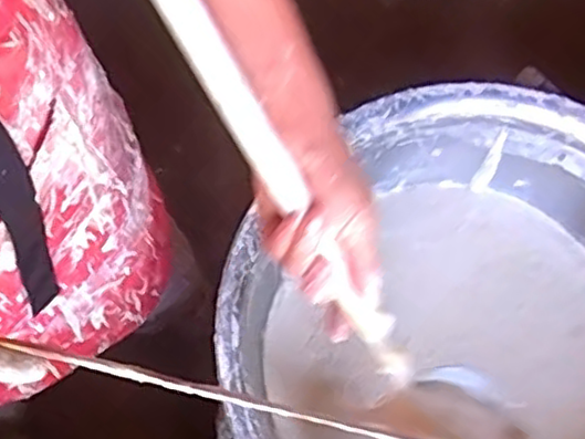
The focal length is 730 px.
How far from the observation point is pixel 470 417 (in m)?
0.535

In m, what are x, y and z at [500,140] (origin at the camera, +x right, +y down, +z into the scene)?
(0.224, -0.081, 0.860)

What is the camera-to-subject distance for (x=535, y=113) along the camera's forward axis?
84.3 centimetres

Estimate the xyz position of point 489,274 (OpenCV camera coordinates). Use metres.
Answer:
(0.228, 0.070, 0.896)

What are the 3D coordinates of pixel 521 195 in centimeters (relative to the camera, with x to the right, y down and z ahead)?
(26.5, -2.3, 91.7)

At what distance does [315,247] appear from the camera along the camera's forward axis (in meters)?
0.450

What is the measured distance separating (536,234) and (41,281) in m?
0.595

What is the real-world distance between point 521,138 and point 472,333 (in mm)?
225

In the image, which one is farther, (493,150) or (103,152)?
(493,150)

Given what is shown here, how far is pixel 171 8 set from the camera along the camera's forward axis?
1.304 feet

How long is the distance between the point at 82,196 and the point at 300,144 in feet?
0.689

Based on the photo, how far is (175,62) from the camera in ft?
3.923

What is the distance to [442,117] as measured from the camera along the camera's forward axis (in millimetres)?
823

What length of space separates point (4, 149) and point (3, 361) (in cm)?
12.7

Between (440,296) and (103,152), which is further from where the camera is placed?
(440,296)

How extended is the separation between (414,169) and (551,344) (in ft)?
0.831

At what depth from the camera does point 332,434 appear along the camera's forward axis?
2.408 feet

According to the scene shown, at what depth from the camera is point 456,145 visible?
0.861 m

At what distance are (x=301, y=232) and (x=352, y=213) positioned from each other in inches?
1.27

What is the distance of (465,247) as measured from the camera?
0.903 meters
